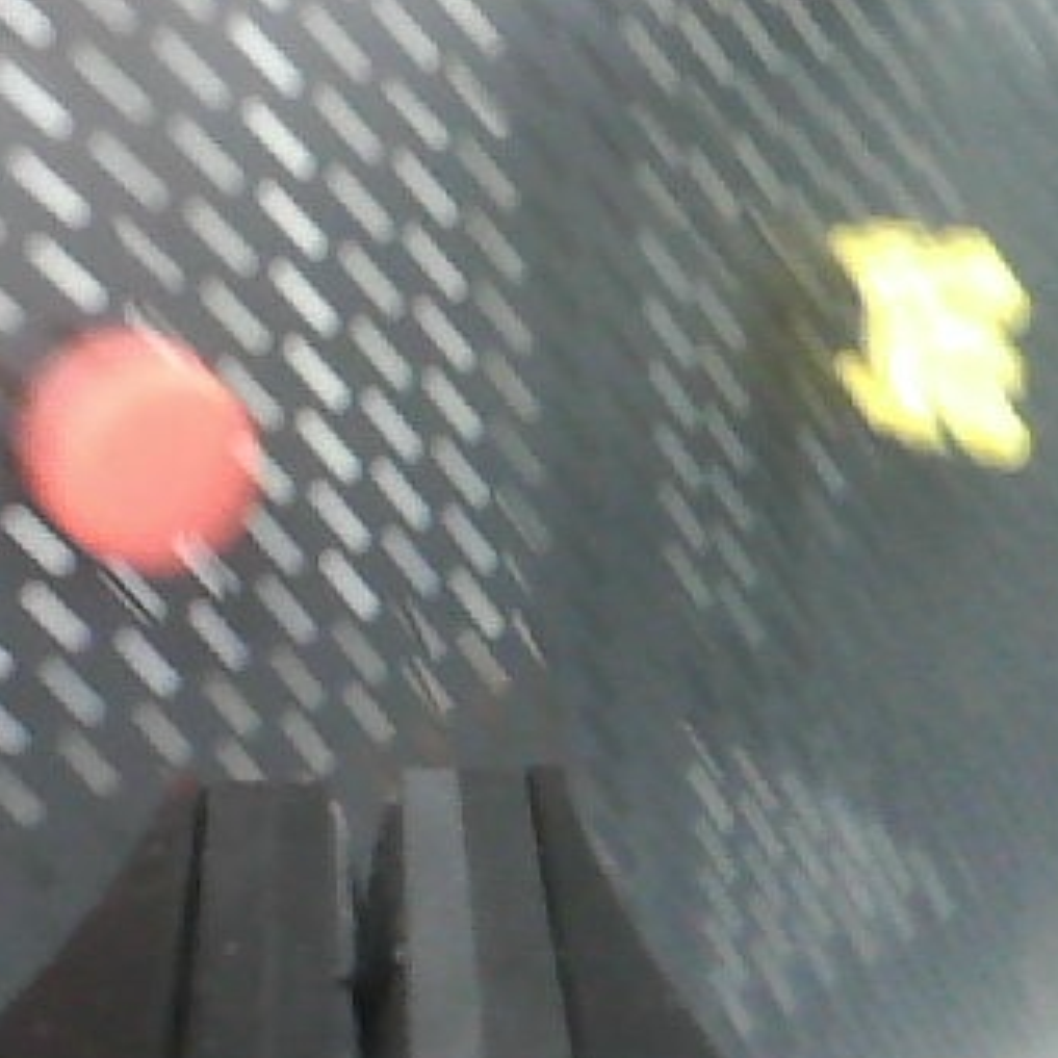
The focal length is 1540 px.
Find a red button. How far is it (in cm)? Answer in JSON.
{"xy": [135, 444], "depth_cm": 27.2}
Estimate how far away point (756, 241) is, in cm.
37.3
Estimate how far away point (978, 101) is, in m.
0.407
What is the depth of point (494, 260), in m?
0.331
